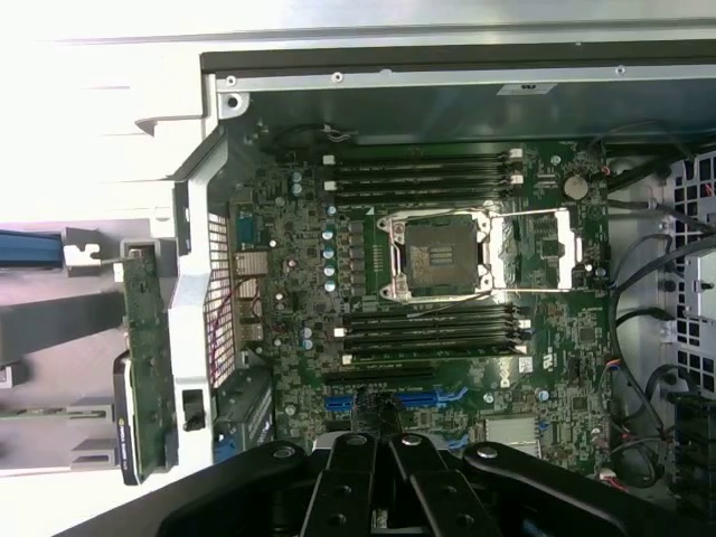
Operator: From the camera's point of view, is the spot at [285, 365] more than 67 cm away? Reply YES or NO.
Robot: NO
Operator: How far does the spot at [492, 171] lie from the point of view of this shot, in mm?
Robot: approx. 356 mm
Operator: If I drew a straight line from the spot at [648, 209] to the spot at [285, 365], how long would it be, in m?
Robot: approx. 0.340 m
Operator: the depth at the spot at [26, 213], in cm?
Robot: approx. 36.8 cm
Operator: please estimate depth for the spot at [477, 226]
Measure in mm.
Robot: approx. 358 mm
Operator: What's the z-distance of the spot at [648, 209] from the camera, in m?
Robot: approx. 0.381 m
